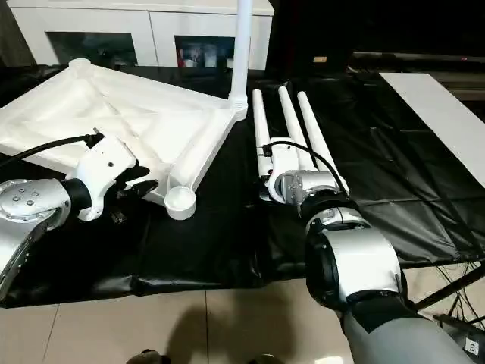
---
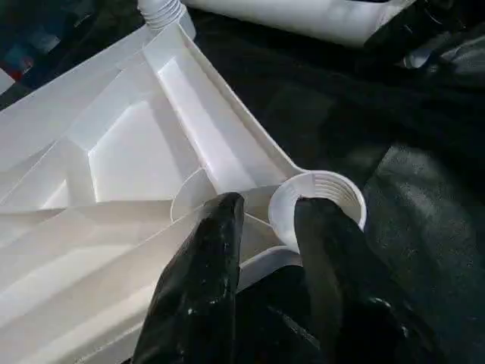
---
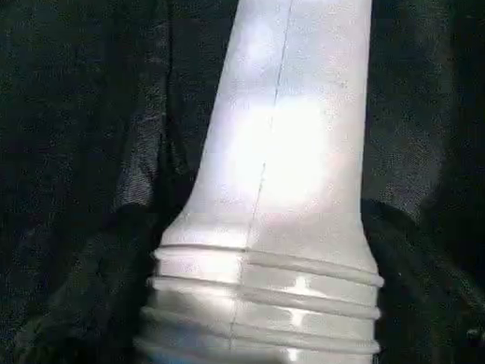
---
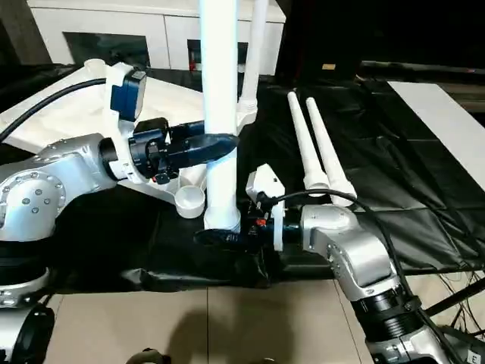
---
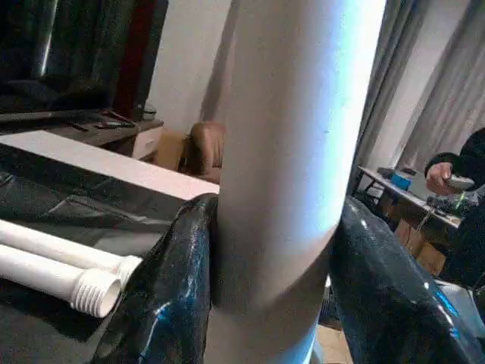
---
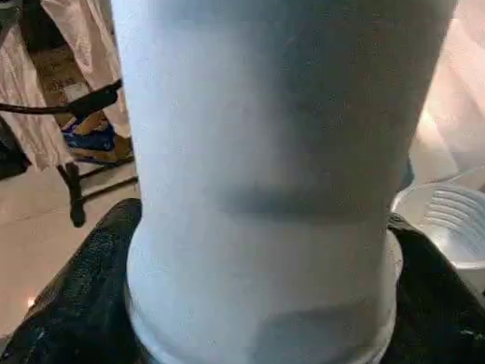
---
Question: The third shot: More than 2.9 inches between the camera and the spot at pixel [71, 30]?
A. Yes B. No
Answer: A

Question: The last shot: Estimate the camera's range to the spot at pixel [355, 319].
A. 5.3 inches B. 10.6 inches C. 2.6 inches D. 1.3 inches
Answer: C

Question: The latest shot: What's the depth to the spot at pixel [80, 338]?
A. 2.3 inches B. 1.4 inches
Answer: A

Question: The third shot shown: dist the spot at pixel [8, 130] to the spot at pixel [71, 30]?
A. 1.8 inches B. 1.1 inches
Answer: A

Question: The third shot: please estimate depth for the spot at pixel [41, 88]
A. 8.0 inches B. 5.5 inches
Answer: B

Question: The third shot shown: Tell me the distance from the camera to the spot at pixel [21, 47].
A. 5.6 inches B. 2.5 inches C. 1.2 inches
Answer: A

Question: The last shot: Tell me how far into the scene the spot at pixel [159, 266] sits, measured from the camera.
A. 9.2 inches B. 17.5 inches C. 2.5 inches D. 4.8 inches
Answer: C

